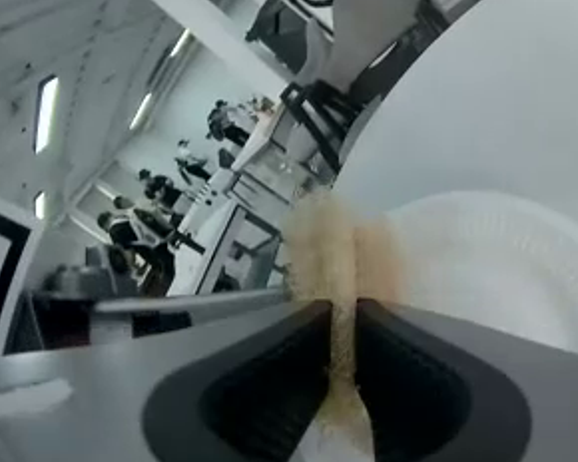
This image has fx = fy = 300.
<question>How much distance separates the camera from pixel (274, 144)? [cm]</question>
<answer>215.1 cm</answer>
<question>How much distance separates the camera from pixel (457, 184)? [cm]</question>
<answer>19.4 cm</answer>
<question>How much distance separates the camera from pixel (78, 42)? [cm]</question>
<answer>271.4 cm</answer>
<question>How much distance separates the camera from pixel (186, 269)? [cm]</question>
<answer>147.4 cm</answer>
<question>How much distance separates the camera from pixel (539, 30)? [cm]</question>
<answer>15.6 cm</answer>
